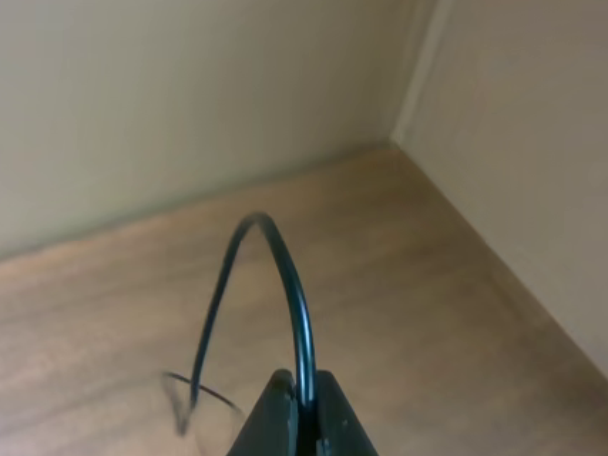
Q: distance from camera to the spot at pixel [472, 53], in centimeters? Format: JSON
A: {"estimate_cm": 63.4}
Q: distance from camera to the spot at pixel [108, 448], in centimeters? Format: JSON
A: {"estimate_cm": 48.7}
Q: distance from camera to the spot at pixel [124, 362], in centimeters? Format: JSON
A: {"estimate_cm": 54.6}
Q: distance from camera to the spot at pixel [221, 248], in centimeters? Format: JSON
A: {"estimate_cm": 65.9}
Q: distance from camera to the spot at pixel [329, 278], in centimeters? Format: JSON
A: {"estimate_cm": 64.7}
